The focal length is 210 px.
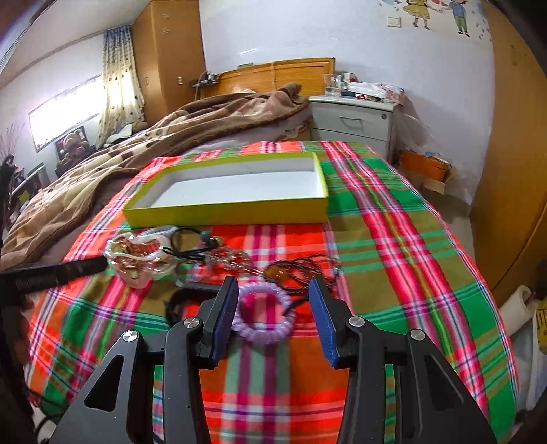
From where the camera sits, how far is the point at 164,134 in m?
1.012

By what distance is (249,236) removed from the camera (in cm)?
23.2

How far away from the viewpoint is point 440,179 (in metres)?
0.845

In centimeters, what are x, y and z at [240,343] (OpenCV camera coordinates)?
(-2.3, 8.3, 13.7)

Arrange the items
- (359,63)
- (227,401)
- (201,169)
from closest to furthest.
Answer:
(227,401), (201,169), (359,63)

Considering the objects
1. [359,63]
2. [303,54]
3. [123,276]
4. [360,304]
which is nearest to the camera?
[360,304]

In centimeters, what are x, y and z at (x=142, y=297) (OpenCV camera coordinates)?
(-12.9, 6.7, 17.3)

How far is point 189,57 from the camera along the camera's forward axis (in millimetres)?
1512

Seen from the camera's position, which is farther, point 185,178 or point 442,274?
point 185,178

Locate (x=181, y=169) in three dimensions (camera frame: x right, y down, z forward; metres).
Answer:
(-0.173, -0.115, 0.368)

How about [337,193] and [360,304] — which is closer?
[360,304]

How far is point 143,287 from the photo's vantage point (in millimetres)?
183

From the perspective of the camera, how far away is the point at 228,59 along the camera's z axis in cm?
150.4

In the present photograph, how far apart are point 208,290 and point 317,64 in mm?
1461

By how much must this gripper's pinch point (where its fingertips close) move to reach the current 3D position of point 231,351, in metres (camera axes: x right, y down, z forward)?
(-0.030, 0.052, 0.003)

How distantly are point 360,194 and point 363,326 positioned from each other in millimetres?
240

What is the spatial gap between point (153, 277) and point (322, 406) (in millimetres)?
189

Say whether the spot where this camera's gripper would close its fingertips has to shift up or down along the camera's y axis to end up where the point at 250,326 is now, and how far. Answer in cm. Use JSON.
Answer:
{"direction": "down", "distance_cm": 3.8}

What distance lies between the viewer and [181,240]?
0.235 metres

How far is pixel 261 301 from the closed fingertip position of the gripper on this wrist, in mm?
46

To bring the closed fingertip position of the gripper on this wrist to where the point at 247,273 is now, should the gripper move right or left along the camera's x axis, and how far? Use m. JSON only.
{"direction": "left", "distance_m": 0.024}

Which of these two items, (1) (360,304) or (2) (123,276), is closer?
(1) (360,304)

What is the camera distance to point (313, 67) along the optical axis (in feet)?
3.470

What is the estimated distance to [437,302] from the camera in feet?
0.450

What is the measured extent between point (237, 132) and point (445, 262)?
2.423ft

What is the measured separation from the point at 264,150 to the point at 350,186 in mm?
214

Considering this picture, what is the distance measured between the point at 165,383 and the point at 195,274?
0.155 m
